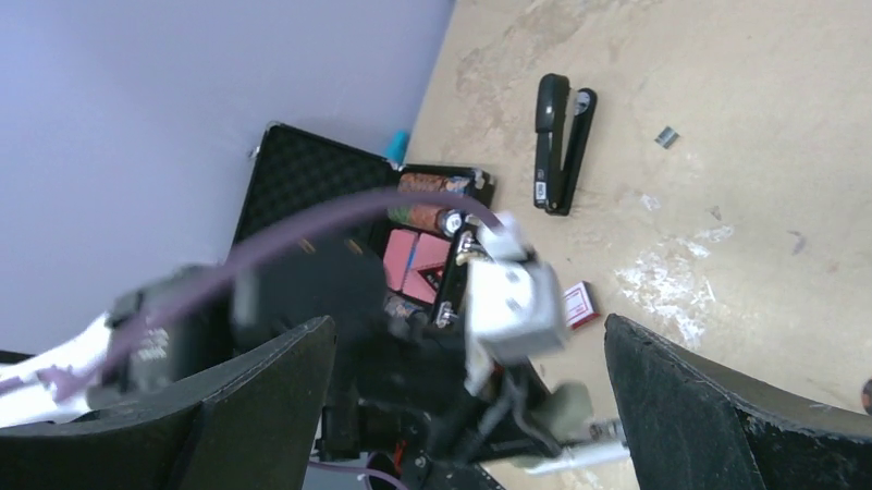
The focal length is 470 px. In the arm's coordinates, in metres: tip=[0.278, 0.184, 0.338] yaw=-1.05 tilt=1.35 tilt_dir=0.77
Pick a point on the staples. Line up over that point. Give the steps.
Staples: at (666, 136)
Where the gripper would land: (784, 424)
Gap right in the picture: about -0.030 m
Gap up in the picture: about 0.272 m
Picture right, in the arm's axes = (cos(yaw), sin(yaw)) = (cos(-1.05), sin(-1.05)) = (0.498, -0.867)
Picture up, in the arm's axes = (-sin(yaw), cos(yaw)) = (0.867, 0.498)
Move = gap right * picture right + gap up * picture up = -0.030 * (0.498, -0.867) + 0.272 * (0.867, 0.498) = (0.221, 0.161) m
New position = tip + move = (0.278, 0.184) + (0.221, 0.161) = (0.499, 0.345) m
Distance to move = sqrt(0.221^2 + 0.161^2) = 0.273 m
Lined up before moving (within 0.02 m)? 0.273 >= 0.02, so no
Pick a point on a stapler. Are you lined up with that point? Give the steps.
Stapler: at (561, 142)
Where the gripper would land: (784, 424)
Gap right in the picture: about -0.129 m
Gap up in the picture: about 0.304 m
Picture right, in the arm's axes = (cos(yaw), sin(yaw)) = (cos(-1.05), sin(-1.05)) = (0.498, -0.867)
Picture up, in the arm's axes = (-sin(yaw), cos(yaw)) = (0.867, 0.498)
Move = gap right * picture right + gap up * picture up = -0.129 * (0.498, -0.867) + 0.304 * (0.867, 0.498) = (0.199, 0.263) m
New position = tip + move = (0.278, 0.184) + (0.199, 0.263) = (0.477, 0.447) m
Distance to move = sqrt(0.199^2 + 0.263^2) = 0.330 m
Lined up (within 0.02 m)? 0.330 >= 0.02, so no
